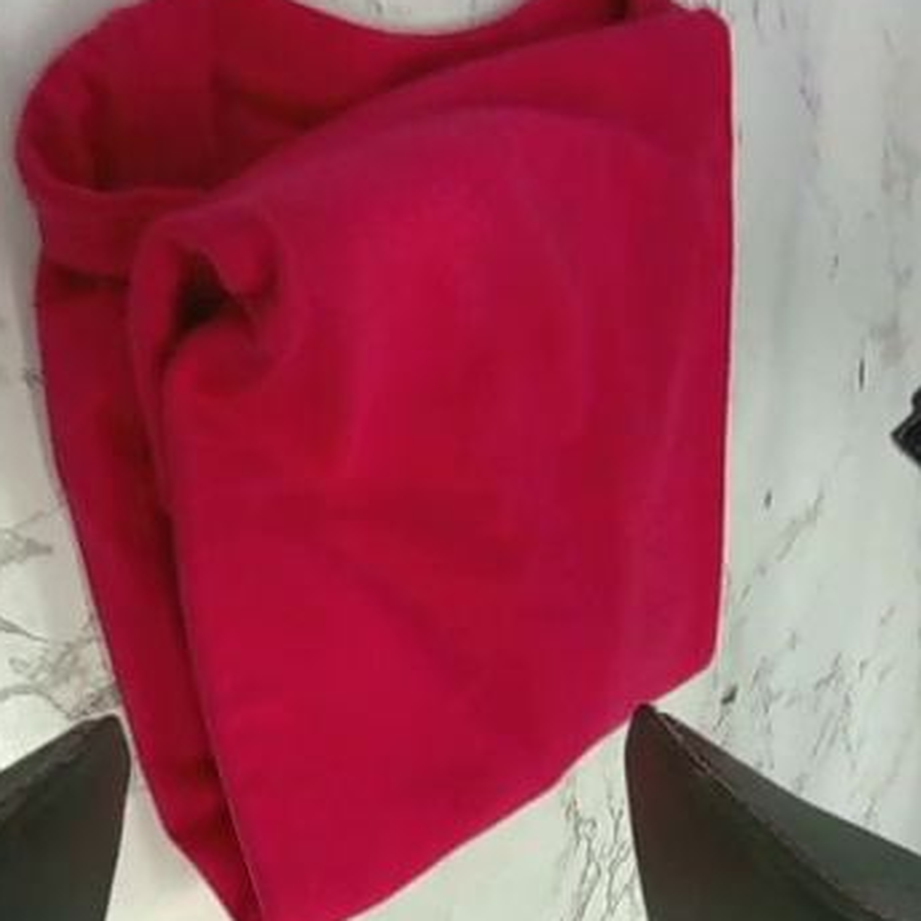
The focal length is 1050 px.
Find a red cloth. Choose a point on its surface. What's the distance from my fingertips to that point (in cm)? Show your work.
Where the fingertips would meet: pixel (372, 741), depth ≈ 14.9 cm
Red cloth: pixel (383, 292), depth ≈ 22.2 cm
Ahead = object depth - fingertip depth = 22.2 - 14.9 = 7.3 cm
Right of the fingertips ≈ 0.1 cm
Down from the fingertips ≈ -8.6 cm
Total distance = √(ahead² + right² + down²) = √(7.3² + 0.1² + (-8.6)²) = 11.3 cm
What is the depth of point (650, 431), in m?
0.323
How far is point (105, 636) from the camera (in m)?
0.247
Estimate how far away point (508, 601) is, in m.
0.298
